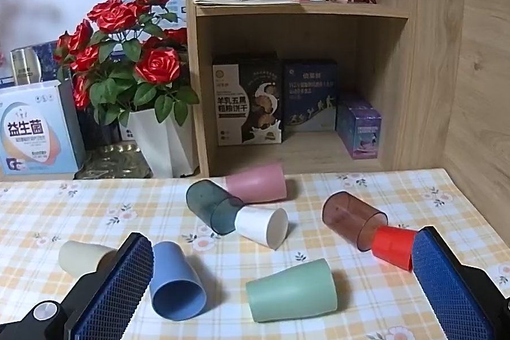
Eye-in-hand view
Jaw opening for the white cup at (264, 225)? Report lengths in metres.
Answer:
Roughly 0.060 m.
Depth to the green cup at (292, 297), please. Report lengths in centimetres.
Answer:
Roughly 38.9 cm.
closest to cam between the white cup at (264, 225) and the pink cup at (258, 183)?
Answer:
The white cup.
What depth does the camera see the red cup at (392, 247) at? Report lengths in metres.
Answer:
Roughly 0.480 m.
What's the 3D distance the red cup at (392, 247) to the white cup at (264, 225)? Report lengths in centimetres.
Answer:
Roughly 19.3 cm.
